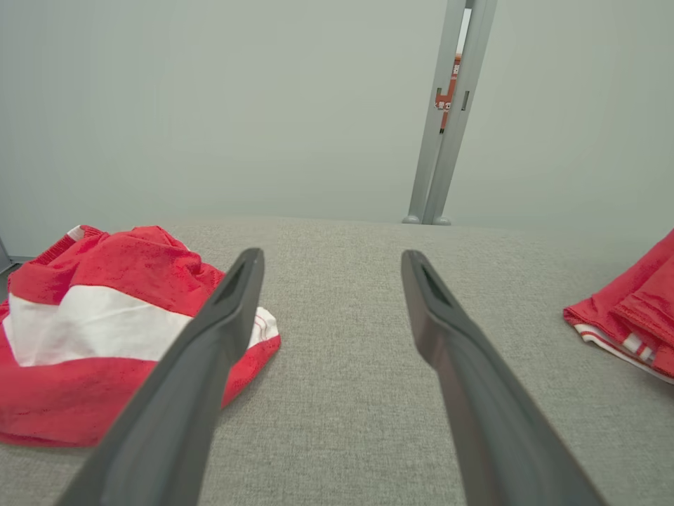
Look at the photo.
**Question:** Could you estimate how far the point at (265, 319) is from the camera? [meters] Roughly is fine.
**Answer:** That's 0.24 meters.

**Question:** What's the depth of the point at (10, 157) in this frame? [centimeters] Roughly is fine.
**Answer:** The camera is 65 centimeters from the point at (10, 157).

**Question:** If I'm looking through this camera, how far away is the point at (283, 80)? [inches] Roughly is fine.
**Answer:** 24 inches from the camera.

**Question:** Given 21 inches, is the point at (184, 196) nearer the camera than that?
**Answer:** no

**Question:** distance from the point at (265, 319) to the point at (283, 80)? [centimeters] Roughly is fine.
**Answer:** I'd say 51 centimeters.

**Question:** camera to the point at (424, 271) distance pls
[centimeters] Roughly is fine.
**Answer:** Roughly 10 centimeters.

